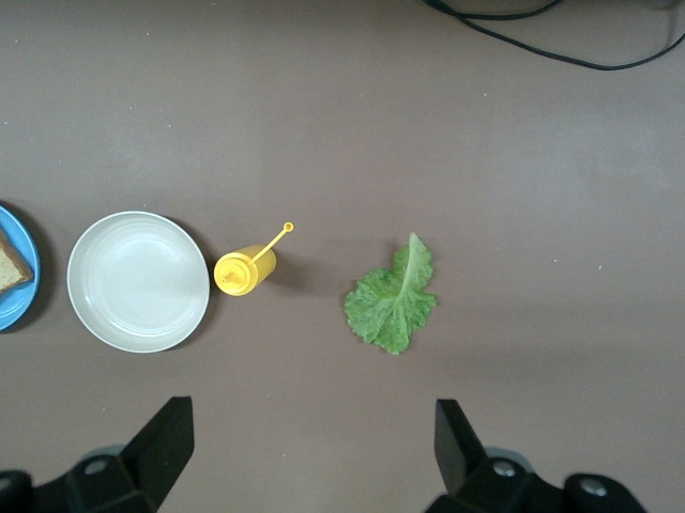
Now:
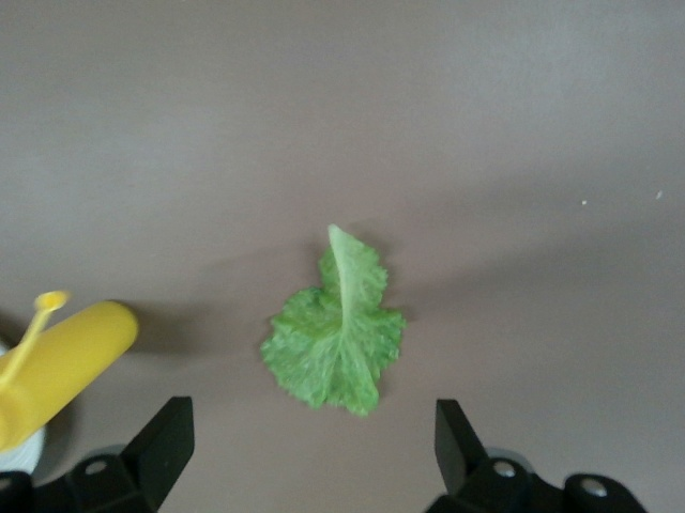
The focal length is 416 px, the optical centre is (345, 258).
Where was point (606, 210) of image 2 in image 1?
[567, 268]
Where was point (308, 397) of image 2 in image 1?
[364, 335]
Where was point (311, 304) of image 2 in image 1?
[382, 278]
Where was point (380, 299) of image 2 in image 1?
[424, 285]
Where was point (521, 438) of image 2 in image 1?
[487, 401]
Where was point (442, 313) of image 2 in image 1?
[457, 305]
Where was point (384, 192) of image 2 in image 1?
[442, 224]
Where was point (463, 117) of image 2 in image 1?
[497, 193]
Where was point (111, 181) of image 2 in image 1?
[290, 177]
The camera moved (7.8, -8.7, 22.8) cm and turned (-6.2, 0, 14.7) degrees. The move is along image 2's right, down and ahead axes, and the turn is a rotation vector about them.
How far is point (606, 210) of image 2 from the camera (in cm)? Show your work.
Same point in image 1: (567, 268)
Lens distortion: small
With the camera's turn undone = (567, 268) rotated by (6.2, 0, -14.7) degrees = (559, 166)
Parallax in x = 559 − 606 = -47 px
Pixels from centre = 559 − 345 = 214 px
Depth = (focal length × move right − pixels from centre × move ahead) / parallax = (416 × 7.8 − 214 × 22.8) / (-47) = (3244.8 − 4879.2) / (-47) = -1634.4 / (-47) = 34.8 cm
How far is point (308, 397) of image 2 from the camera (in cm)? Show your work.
Same point in image 1: (364, 335)
Lens distortion: small
With the camera's turn undone = (364, 335) rotated by (6.2, 0, -14.7) degrees = (377, 282)
Parallax in y = 282 − 397 = -115 px
Pixels from centre = 282 − 258 = 24 px
Depth = (focal length × move down − pixels from centre × move ahead) / parallax = (416 × (-8.7) − 24 × 22.8) / (-115) = (-3619.2 − 547.2) / (-115) = -4166.4 / (-115) = 36.2 cm
